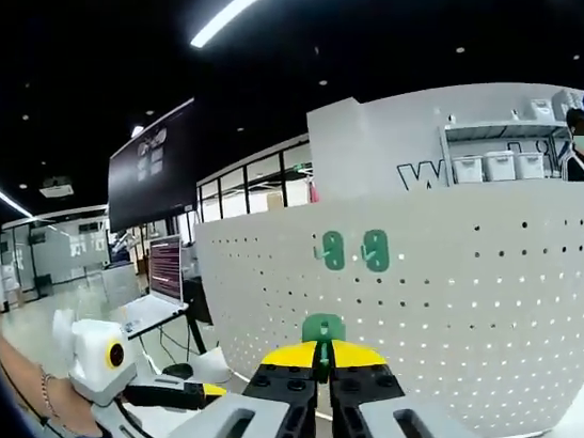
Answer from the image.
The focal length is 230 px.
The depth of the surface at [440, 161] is 210 cm.
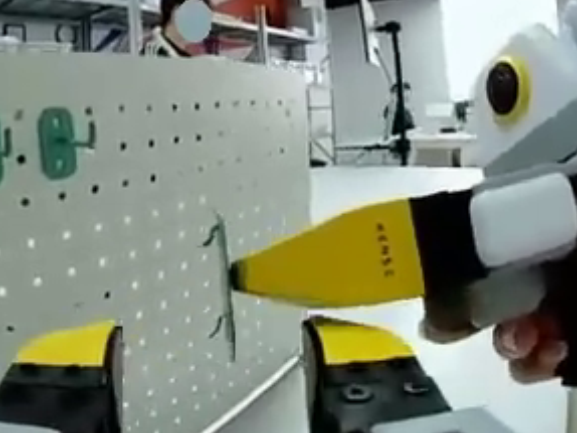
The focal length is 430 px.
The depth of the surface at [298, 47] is 452 cm.
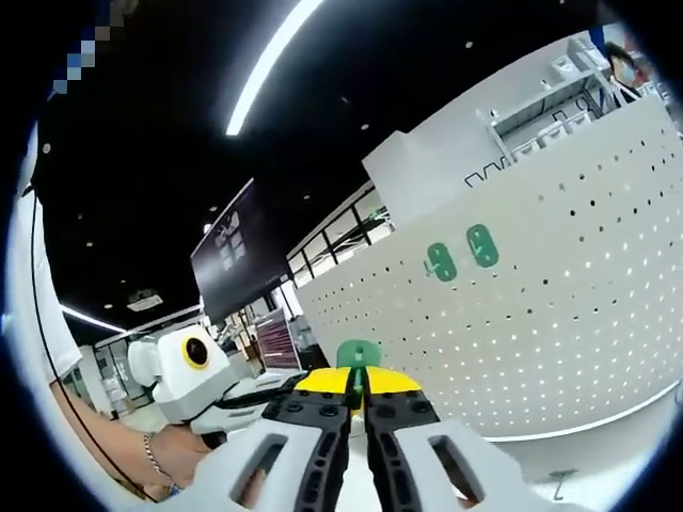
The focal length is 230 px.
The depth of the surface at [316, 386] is 9 cm.
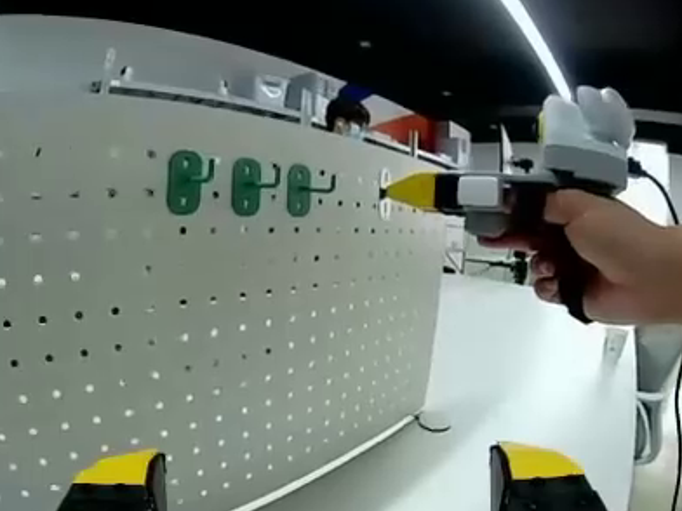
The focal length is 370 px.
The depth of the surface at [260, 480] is 31 cm.
